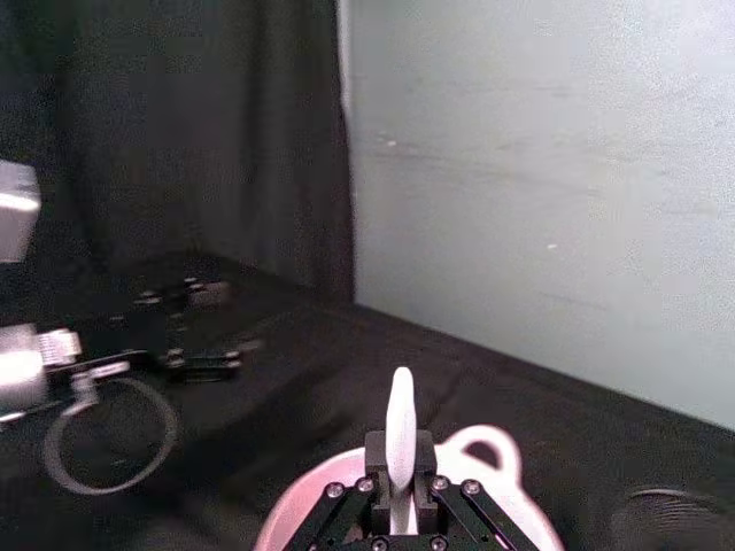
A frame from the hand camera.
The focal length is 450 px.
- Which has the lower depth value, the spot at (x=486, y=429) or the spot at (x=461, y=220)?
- The spot at (x=486, y=429)
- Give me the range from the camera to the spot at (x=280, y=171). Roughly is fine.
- About 90 centimetres
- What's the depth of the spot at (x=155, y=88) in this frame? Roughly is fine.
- About 72 centimetres
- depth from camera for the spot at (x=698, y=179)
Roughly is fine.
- About 62 centimetres
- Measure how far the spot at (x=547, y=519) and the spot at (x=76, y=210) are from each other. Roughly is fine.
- About 75 centimetres
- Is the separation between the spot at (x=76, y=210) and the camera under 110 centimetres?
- Yep
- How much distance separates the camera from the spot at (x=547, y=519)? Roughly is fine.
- About 35 centimetres
